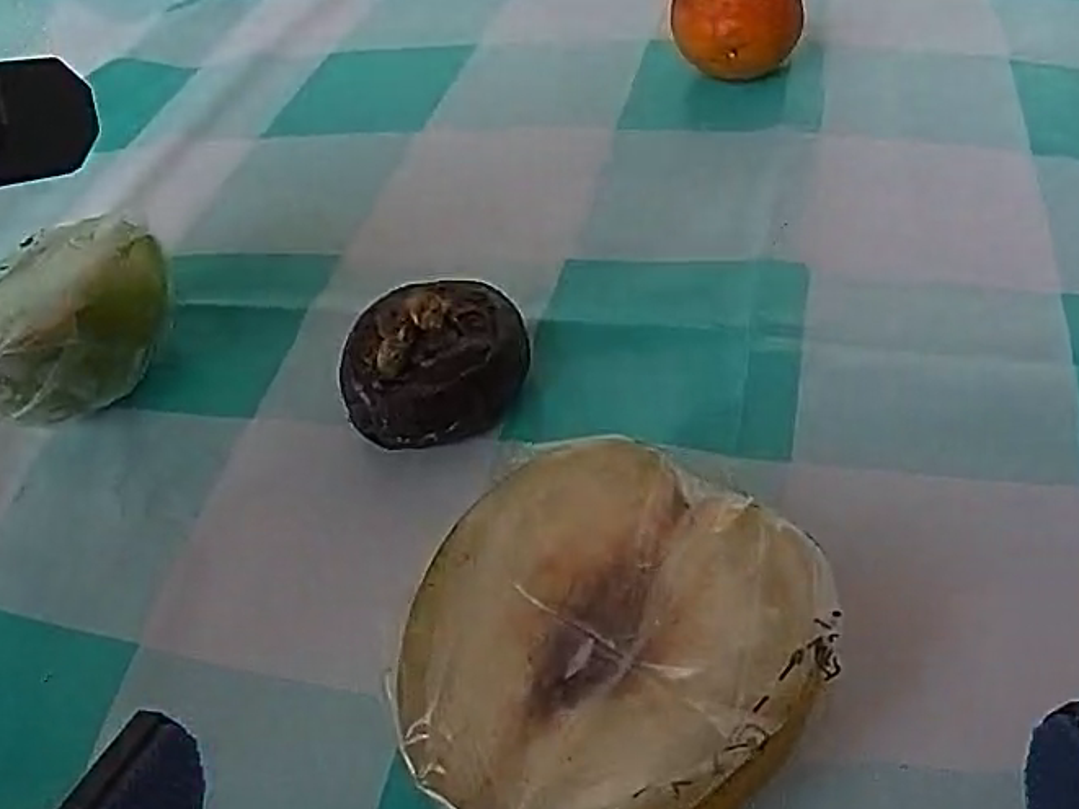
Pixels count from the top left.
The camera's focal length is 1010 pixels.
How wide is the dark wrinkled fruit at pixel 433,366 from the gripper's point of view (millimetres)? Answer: 37mm.
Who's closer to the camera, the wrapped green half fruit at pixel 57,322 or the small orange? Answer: The wrapped green half fruit.
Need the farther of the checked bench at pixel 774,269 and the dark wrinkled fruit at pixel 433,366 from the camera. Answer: The checked bench.
